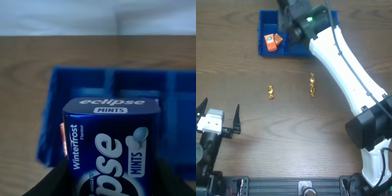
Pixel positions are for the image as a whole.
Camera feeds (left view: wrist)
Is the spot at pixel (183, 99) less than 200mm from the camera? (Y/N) N.
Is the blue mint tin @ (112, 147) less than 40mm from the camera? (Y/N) N.
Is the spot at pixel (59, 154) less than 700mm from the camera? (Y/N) Y.
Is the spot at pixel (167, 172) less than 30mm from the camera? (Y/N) N.
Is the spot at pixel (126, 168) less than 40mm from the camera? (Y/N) N.
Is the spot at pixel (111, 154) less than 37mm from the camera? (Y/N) N.
